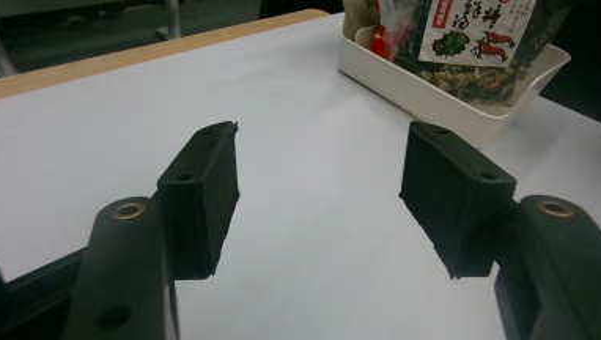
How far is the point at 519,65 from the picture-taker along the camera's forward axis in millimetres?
369

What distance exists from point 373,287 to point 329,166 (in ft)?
0.399

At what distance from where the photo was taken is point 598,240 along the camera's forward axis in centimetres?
6.4

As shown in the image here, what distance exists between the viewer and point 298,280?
0.232m

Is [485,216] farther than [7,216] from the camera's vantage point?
No

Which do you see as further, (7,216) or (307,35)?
(307,35)

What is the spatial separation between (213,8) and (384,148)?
7.381 feet

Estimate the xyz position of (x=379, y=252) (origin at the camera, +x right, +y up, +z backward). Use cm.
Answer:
(6.0, -6.2, -25.8)

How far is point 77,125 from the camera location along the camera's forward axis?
309mm

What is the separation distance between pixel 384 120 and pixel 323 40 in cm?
21.6

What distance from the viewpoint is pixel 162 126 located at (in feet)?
1.069

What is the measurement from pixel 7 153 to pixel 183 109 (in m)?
0.147

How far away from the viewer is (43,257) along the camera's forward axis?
217 millimetres

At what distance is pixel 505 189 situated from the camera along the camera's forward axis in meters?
0.077

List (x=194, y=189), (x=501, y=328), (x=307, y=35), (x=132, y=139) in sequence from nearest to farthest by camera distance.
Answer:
(x=194, y=189), (x=501, y=328), (x=132, y=139), (x=307, y=35)

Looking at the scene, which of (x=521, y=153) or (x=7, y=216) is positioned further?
(x=521, y=153)

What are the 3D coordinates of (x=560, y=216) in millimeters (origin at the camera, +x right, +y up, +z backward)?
(54, -10, -70)

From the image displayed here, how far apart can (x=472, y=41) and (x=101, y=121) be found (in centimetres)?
38.7

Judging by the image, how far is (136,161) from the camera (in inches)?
11.36

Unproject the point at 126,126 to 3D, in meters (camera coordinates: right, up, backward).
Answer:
(-0.163, 0.041, -0.318)

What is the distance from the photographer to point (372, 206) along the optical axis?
0.957 feet

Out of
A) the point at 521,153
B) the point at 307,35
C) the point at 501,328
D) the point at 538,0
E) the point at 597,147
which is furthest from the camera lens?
the point at 307,35

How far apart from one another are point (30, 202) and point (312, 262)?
0.206 metres
